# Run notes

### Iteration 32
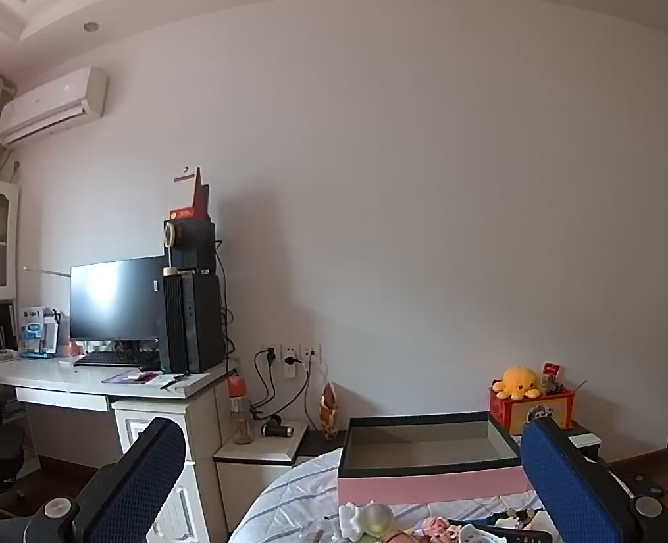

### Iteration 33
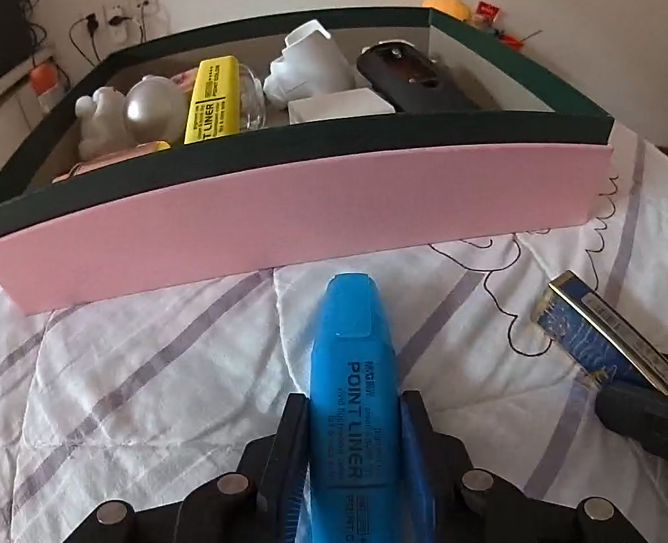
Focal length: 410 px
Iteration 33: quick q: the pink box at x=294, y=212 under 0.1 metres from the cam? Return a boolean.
False
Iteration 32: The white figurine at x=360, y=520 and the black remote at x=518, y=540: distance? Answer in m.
0.19 metres.
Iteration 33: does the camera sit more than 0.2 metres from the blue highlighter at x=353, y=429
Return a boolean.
False
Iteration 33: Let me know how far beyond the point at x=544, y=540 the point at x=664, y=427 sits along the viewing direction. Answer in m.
0.03 metres.
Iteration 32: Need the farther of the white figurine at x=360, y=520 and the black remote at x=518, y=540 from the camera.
The white figurine.
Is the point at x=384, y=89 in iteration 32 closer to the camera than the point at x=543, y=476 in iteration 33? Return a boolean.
False
